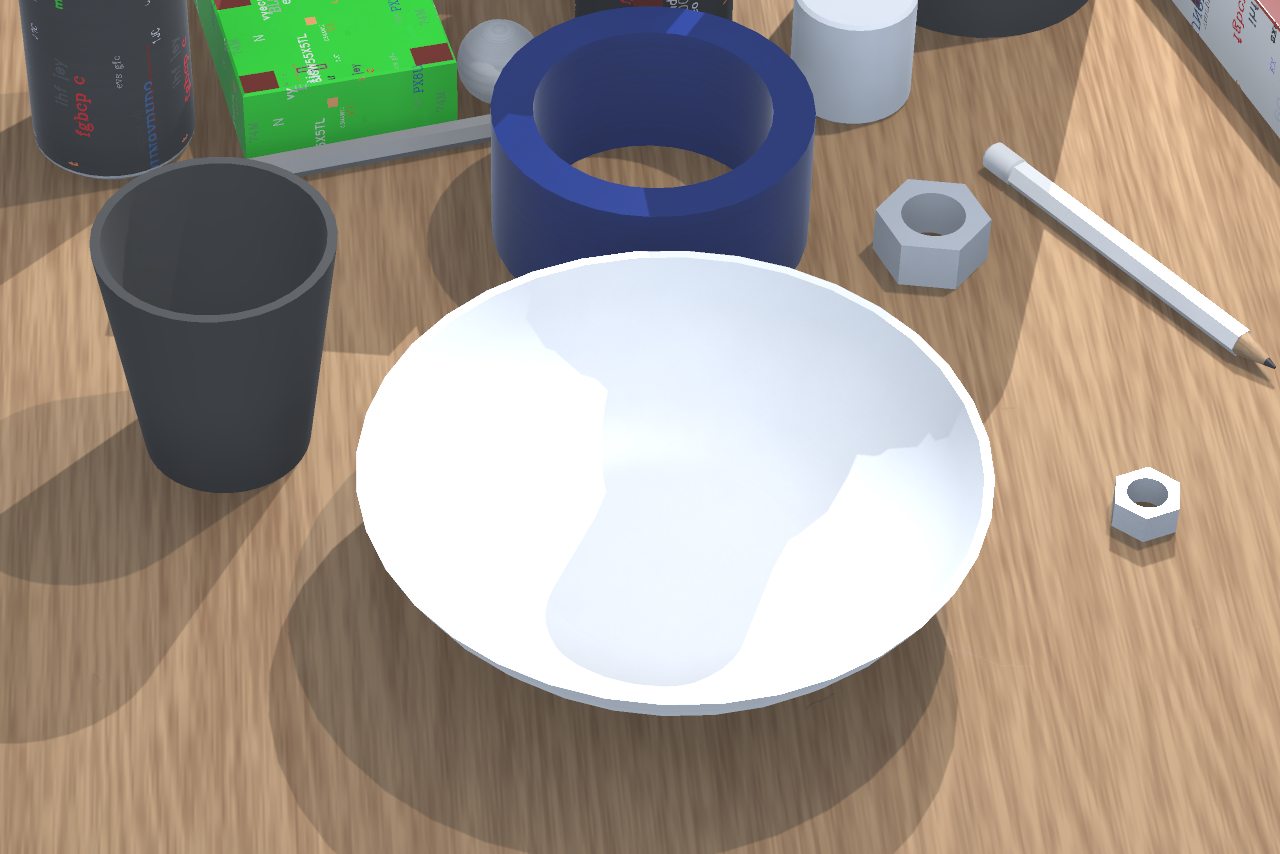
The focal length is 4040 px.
Q1. I'd like the distance from the camera to the nut at (931, 216). Measure in feet.
A1. 4.3 ft

Q2. Depth reading at the spot at pixel (880, 62)? Measure in feet.
A2. 4.3 ft

Q3. Estimate depth: the cup at (219, 260). Measure in feet.
A3. 4.0 ft

Q4. How far away from the viewer does the pencil at (1124, 254) sit? Measure in feet.
A4. 4.2 ft

Q5. Camera distance of the spot at pixel (423, 514)? Measure in feet.
A5. 3.9 ft

Q6. What's the depth of the spot at pixel (411, 48) in this frame? Measure in feet.
A6. 4.3 ft

